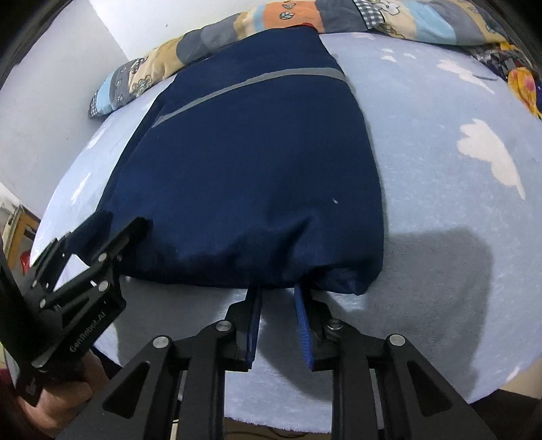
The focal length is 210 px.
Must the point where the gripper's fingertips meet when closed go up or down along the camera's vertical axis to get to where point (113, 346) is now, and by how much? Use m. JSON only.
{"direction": "down", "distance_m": 0.072}

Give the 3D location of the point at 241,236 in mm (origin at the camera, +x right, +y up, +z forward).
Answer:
(-15, -2, 91)

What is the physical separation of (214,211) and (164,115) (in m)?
0.18

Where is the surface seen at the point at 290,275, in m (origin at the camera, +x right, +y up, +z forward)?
(0.007, -0.019, 0.092)

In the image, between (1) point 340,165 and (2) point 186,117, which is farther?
(2) point 186,117

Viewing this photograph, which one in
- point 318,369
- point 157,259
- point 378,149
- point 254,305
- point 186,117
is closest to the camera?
point 318,369

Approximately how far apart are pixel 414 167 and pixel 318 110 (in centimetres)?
8.0

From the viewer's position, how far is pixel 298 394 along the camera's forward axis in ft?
0.32

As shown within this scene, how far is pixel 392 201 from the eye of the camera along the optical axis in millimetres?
118

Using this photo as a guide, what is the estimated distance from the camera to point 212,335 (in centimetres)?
7.0

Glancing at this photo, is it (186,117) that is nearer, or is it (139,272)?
(139,272)

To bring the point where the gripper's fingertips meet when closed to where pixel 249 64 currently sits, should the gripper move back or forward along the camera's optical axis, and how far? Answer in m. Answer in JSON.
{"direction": "forward", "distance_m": 0.043}

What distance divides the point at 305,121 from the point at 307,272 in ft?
0.30

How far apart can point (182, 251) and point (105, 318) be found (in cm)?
6.1

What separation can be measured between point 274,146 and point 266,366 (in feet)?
0.42

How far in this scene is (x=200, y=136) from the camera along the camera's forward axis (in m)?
0.14

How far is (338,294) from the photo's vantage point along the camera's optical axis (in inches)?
4.33

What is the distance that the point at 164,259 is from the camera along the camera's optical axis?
113mm

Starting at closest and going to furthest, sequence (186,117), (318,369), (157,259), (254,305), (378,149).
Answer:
(318,369) → (254,305) → (157,259) → (378,149) → (186,117)

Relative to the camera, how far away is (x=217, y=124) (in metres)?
0.14

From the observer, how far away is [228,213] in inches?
3.92

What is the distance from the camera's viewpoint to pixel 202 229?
0.10 m

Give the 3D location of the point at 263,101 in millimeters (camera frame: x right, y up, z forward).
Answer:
(-9, 98, 135)

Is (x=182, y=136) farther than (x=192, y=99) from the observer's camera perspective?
No

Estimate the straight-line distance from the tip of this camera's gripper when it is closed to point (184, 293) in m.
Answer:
0.07

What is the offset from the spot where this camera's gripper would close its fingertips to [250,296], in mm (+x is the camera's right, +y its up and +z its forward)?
(-13, 5, -29)
